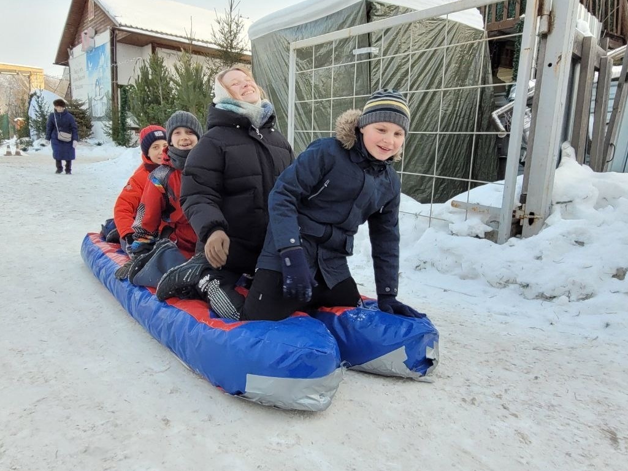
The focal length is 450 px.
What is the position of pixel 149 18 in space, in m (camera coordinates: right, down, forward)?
(-5.84, -7.70, 15.44)

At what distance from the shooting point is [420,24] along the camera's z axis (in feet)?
18.0

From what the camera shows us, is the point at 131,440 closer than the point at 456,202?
Yes

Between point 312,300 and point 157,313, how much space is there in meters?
0.74

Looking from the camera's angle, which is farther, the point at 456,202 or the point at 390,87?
the point at 390,87

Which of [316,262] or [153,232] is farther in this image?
[153,232]

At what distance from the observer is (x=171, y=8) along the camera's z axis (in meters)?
17.7

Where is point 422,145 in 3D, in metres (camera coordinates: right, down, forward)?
(1.38, -1.15, 5.57)

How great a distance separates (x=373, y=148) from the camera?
6.22 ft

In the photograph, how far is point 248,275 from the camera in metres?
2.23

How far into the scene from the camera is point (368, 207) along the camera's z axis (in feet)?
6.64

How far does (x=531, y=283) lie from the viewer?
2905mm

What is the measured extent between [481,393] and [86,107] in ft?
61.8

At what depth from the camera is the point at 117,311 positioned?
2.56 metres

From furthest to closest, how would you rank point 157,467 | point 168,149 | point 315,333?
point 168,149
point 315,333
point 157,467

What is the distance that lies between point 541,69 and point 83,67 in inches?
738

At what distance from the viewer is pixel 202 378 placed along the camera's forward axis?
6.14ft

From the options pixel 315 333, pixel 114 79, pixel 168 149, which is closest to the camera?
pixel 315 333

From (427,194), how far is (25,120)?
18.1 metres

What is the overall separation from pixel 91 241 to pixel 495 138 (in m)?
5.08

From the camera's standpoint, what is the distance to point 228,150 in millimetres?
2099

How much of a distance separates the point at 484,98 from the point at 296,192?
16.0 ft

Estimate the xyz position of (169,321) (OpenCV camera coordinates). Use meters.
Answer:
(-0.65, 0.39, 2.03)
